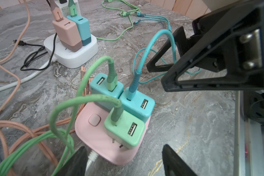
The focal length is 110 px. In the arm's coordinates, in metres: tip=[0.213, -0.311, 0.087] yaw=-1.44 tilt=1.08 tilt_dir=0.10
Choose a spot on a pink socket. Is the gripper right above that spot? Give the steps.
Pink socket: at (94, 135)
Going straight down, the gripper lands at: (121, 157)
Offset right in the image ≈ -0.037 m
Offset up in the image ≈ 0.023 m
Image right, in the arm's axes = (cos(yaw), sin(yaw)) = (cos(-1.44), sin(-1.44)) = (0.130, -0.991)
Image up, in the arm's axes = (-sin(yaw), cos(yaw)) = (0.991, 0.130)
Move = offset right · image right + offset up · image up = -0.037 · (0.130, -0.991) + 0.023 · (0.991, 0.130) = (0.018, 0.040) m
New position = tip + move = (0.213, -0.311) + (0.018, 0.040) = (0.231, -0.271) m
Length of the move = √(0.018² + 0.040²) = 0.044 m
Lined up (within 0.02 m)? 0.044 ≥ 0.02, so no
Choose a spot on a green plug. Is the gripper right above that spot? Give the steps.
Green plug: at (123, 132)
Going straight down, the gripper lands at: (121, 157)
Offset right in the image ≈ 0.000 m
Offset up in the image ≈ 0.016 m
Image right, in the arm's axes = (cos(yaw), sin(yaw)) = (cos(-1.44), sin(-1.44)) = (0.130, -0.991)
Image up, in the arm's axes = (-sin(yaw), cos(yaw)) = (0.991, 0.130)
Move = offset right · image right + offset up · image up = 0.000 · (0.130, -0.991) + 0.016 · (0.991, 0.130) = (0.016, 0.002) m
New position = tip + move = (0.213, -0.311) + (0.016, 0.002) = (0.229, -0.309) m
Length of the move = √(0.016² + 0.002²) = 0.016 m
Lined up (within 0.02 m)? 0.016 < 0.02, so yes
